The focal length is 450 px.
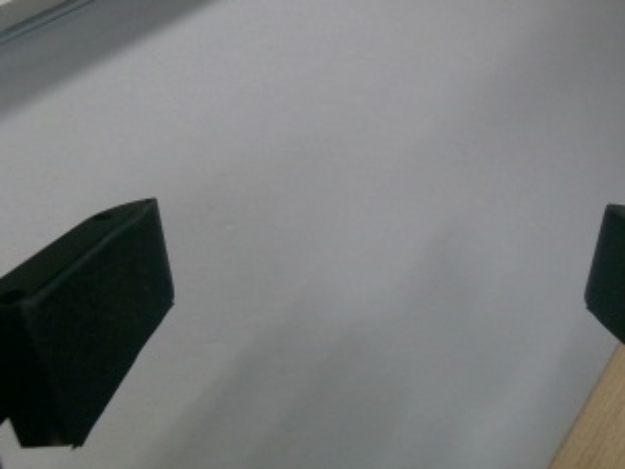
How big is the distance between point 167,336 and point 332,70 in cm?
13.1

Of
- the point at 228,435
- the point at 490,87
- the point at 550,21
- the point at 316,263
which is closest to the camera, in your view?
the point at 228,435

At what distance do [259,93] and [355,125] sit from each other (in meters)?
0.044

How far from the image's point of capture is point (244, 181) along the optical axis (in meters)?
0.167

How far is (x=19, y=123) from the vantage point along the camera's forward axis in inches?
7.22

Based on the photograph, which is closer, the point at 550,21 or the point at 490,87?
the point at 490,87

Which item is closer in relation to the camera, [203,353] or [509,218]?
[203,353]

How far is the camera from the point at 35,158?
17.4 centimetres

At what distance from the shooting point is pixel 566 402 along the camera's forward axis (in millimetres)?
124

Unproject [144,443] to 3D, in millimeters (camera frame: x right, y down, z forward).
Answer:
(-45, 56, 123)

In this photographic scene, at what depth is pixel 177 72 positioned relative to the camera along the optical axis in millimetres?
198

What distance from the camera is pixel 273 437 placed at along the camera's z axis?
0.402ft

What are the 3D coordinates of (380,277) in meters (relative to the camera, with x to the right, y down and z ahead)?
(0.023, 0.014, 0.146)

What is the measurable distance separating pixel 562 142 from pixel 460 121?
43 millimetres

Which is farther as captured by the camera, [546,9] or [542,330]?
[546,9]

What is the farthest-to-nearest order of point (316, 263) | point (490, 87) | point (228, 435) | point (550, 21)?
point (550, 21) > point (490, 87) > point (316, 263) > point (228, 435)

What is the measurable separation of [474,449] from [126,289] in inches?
3.92

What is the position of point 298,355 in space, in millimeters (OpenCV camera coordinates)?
(-4, 36, 134)

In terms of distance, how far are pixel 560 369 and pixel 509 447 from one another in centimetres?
2.9

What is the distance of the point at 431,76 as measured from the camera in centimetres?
19.5

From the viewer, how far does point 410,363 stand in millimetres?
131

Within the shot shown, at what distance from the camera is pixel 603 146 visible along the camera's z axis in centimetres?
17.3

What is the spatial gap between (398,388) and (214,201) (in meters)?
0.089
